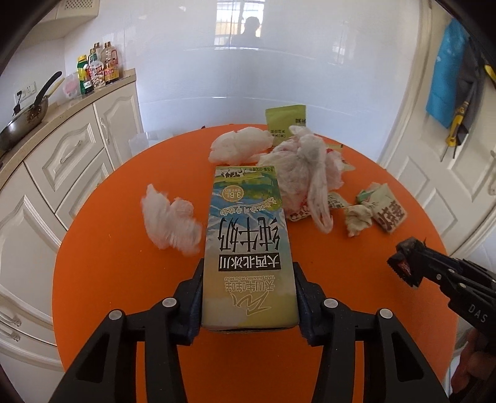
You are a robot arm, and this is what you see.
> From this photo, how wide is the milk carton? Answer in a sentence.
The real-world width of the milk carton is close to 4.6 centimeters.
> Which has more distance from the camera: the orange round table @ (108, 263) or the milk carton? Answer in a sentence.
Of the milk carton and the orange round table, the one farther from the camera is the orange round table.
